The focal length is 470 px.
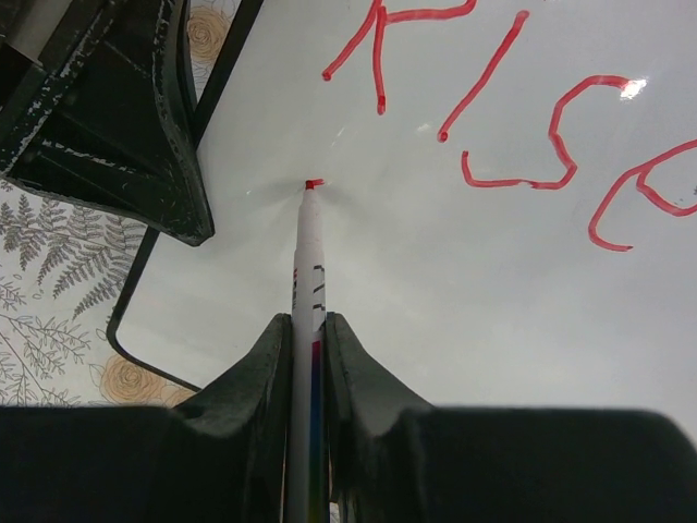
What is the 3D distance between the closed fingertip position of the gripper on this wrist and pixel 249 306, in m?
0.090

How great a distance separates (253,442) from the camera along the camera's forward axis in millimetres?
55

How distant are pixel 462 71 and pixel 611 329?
0.442ft

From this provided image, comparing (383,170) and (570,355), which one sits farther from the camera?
(570,355)

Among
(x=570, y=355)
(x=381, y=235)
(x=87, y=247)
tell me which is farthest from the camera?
(x=87, y=247)

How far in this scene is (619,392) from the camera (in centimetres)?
23.9

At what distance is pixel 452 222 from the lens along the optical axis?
181mm

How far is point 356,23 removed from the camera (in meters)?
0.136

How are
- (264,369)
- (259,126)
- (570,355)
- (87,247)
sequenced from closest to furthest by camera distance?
(264,369)
(259,126)
(570,355)
(87,247)

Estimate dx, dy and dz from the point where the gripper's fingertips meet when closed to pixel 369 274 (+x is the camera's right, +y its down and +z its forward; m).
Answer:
(0.022, -0.015, 0.056)

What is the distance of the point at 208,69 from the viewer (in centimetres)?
31.5

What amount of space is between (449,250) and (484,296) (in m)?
0.030

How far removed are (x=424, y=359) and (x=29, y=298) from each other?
0.244m

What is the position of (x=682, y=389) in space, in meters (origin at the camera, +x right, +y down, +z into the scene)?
(0.156, 0.060, 0.232)

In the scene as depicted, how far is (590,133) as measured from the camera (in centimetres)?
15.3

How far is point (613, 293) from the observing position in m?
0.197

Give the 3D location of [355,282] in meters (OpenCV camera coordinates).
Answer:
(0.003, 0.009, 0.209)

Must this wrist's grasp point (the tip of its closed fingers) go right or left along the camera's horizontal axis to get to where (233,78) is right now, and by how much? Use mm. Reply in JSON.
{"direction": "left", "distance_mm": 24}

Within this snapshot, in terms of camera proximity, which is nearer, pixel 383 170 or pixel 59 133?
pixel 59 133

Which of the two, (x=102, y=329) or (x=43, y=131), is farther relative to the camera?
(x=102, y=329)

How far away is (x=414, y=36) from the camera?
0.138 m

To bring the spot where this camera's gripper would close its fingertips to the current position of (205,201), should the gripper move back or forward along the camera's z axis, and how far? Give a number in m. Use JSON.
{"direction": "forward", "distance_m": 0.034}

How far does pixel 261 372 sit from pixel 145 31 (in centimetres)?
9.6

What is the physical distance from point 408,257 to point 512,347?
0.073 m

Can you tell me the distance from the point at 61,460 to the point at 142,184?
155mm

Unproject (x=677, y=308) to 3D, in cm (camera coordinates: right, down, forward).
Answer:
(13.2, 1.9, 19.9)

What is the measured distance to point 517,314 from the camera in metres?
0.211
